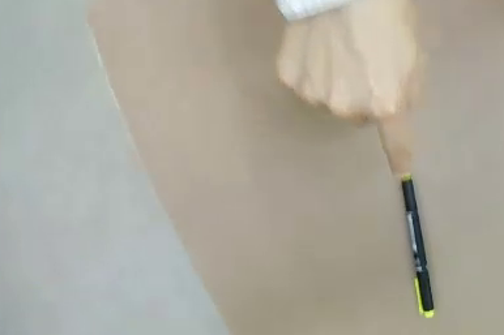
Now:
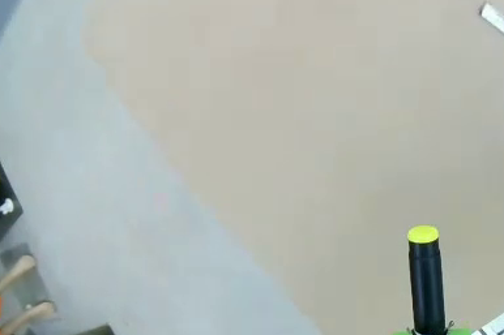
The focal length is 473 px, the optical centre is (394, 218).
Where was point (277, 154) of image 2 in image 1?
[293, 209]
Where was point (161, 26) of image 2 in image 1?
[193, 22]
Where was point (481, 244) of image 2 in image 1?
out of view
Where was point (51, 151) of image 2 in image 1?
out of view
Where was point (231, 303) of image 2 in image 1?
out of view
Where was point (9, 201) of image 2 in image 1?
out of view
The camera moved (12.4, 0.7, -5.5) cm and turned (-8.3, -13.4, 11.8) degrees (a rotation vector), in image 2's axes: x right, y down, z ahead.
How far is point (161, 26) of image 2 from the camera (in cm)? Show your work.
Same point in image 1: (193, 22)
Lens distortion: too large to triangulate
Estimated depth ≈ 45.2 cm
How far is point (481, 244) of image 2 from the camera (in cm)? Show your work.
Same point in image 1: out of view, so can't triangulate
Estimated depth ≈ 48.5 cm
